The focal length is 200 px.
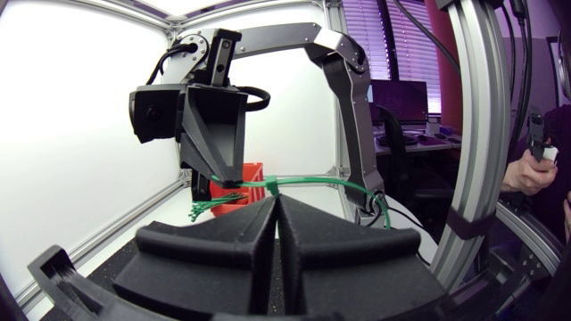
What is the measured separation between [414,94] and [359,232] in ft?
6.556

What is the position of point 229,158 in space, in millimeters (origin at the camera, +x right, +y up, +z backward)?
(-27, -7, -114)

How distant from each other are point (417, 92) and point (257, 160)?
1.634 metres

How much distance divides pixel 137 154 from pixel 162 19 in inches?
23.86

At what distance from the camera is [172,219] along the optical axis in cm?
58.5

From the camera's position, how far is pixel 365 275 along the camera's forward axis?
0.036 metres

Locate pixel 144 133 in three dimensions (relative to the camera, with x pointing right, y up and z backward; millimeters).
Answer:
(-122, 11, -158)

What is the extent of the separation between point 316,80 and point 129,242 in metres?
0.851

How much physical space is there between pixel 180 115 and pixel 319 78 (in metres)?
0.681

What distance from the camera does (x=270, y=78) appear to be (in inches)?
30.58

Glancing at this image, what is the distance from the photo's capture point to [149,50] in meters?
0.671

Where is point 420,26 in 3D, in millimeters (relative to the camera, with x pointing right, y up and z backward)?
(132, 110, -126)

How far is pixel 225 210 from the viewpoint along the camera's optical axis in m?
0.540

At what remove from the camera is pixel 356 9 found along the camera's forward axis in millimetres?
2044

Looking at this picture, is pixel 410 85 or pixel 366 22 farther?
pixel 366 22

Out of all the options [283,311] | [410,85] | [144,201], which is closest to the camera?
[283,311]

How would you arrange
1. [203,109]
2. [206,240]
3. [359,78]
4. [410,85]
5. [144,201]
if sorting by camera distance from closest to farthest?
[206,240] → [203,109] → [359,78] → [144,201] → [410,85]

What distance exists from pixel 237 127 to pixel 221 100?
0.091 feet

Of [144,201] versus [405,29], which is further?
[405,29]

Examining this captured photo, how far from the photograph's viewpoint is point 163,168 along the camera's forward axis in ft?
2.606

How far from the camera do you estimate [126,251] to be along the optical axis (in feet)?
1.227

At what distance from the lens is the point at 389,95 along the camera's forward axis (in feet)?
5.212

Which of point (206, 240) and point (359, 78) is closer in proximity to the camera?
point (206, 240)
